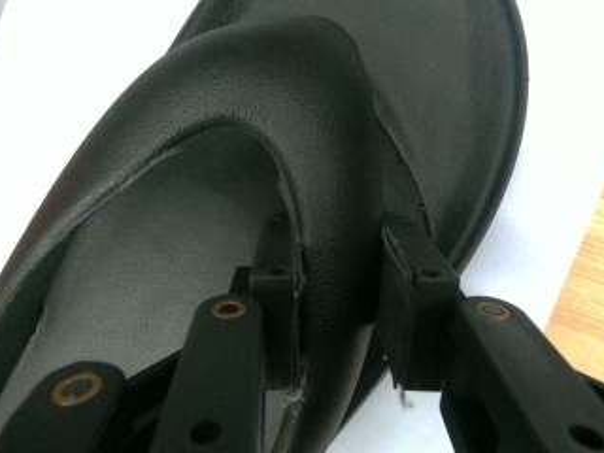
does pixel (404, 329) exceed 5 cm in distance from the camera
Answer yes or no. yes
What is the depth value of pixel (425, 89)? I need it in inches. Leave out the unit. 5.1
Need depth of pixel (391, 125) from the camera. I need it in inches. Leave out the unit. 5.2
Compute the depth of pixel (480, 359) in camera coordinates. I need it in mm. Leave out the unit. 63
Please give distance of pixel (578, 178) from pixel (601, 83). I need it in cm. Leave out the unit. 3.4
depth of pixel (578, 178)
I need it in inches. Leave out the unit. 5.8
